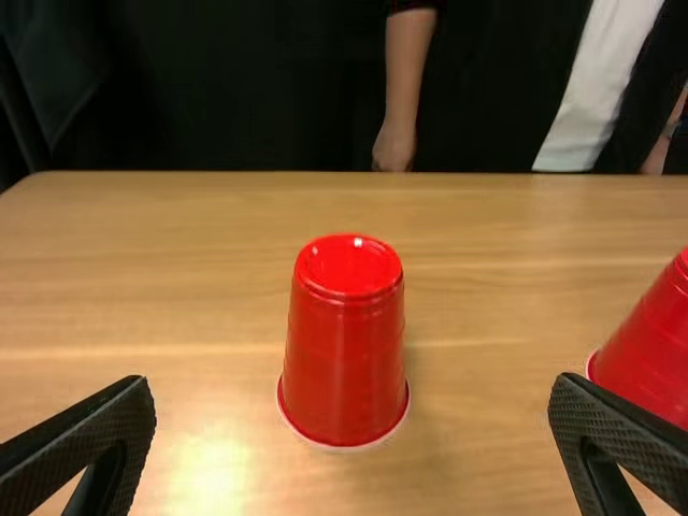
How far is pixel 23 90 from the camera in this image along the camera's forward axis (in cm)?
58.1

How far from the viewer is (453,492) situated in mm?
244

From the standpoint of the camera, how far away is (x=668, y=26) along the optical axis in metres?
0.62

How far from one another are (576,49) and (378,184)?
36.4 cm

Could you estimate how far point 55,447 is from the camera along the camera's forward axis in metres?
0.06

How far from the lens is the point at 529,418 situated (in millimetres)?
288

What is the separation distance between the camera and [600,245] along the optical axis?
19.10 inches

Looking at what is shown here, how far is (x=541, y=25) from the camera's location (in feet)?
1.97

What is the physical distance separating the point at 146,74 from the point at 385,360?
23.02 inches

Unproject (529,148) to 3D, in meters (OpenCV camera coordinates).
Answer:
(0.304, -0.179, 0.700)

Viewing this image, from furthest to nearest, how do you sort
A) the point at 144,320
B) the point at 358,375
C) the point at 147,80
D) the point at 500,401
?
the point at 147,80 → the point at 144,320 → the point at 500,401 → the point at 358,375

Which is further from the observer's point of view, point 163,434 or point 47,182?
point 47,182

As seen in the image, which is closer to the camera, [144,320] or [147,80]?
[144,320]

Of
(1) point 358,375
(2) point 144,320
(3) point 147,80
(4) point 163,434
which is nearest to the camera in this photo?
(1) point 358,375

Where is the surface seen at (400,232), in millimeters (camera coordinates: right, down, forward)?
(61, -27, 490)

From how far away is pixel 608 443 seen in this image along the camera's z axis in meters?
0.07

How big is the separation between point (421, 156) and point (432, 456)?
20.24 inches

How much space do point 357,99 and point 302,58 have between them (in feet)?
0.33

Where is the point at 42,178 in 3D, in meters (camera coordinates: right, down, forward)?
(-0.422, -0.107, 0.575)

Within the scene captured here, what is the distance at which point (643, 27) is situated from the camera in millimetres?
616

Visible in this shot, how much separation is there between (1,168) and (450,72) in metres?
0.67

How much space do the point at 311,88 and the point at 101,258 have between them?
389mm

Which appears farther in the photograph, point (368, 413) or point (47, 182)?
point (47, 182)
